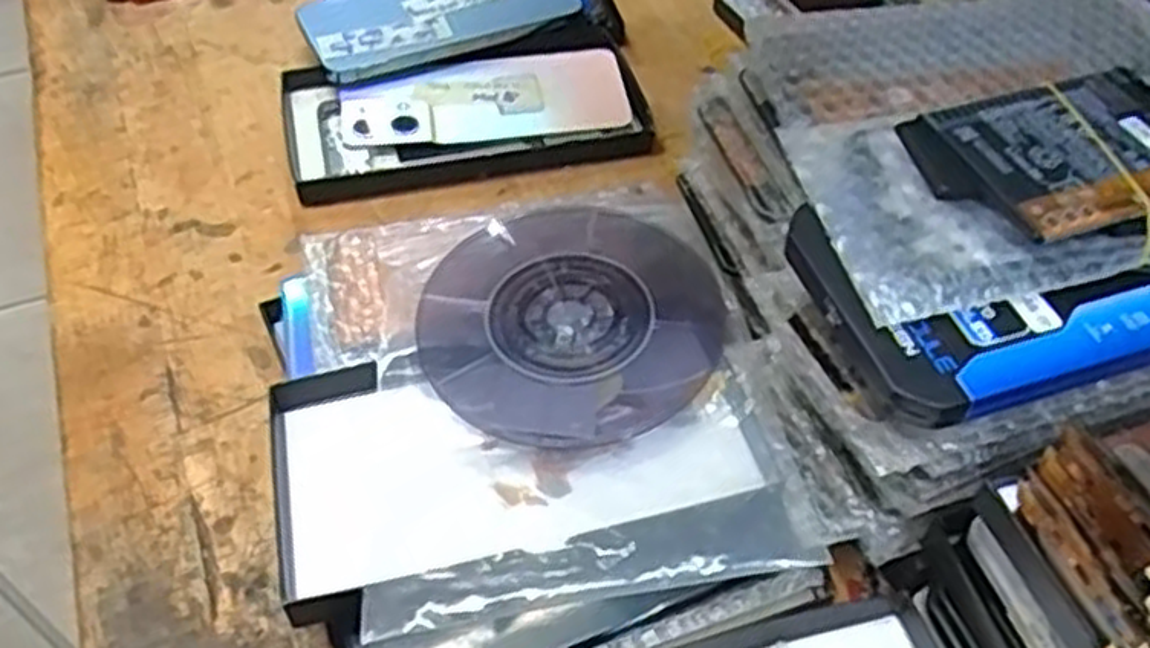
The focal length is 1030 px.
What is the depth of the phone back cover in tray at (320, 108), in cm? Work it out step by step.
Edges: (284, 142), (639, 86)
True span ≈ 19.9 cm
Span in pixels = √((639 − 284)² + (142 − 86)²) = 359 px
Depth = focal length × true span / span in pixels = 1030 × 19.9 / 359 = 57.1 cm
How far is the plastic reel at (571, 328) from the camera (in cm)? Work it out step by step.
Edges: (413, 328), (726, 327)
True span ≈ 12.9 cm
Span in pixels = √((726 − 413)² + (328 − 327)²) = 313 px
Depth = focal length × true span / span in pixels = 1030 × 12.9 / 313 = 42.5 cm
